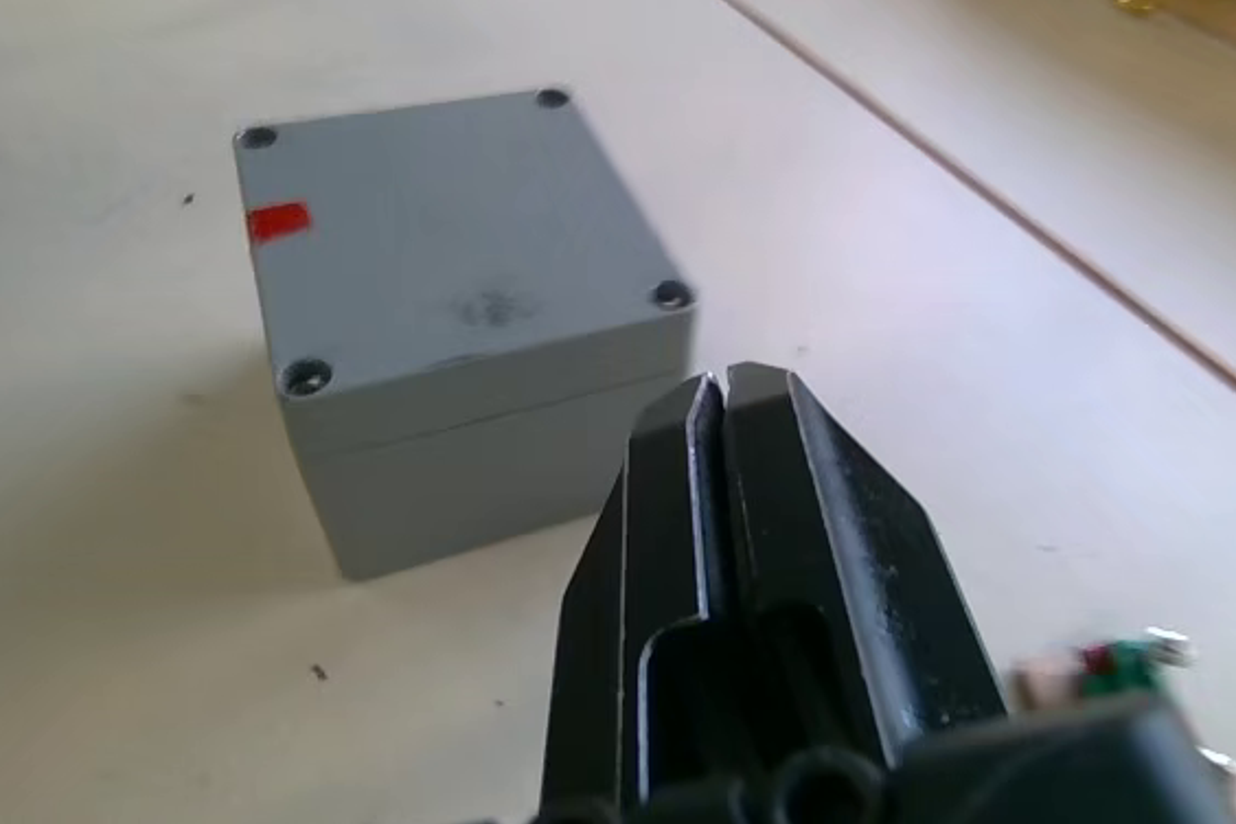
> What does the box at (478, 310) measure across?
~2.5in
